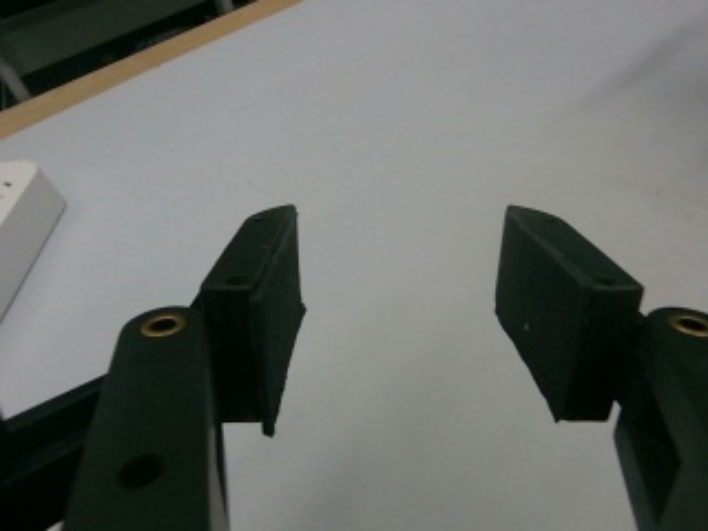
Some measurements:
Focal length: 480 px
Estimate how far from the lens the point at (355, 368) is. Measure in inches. 8.7 in
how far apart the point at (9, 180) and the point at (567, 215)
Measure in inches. 13.1 in
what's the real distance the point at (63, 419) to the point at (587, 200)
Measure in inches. 11.0 in
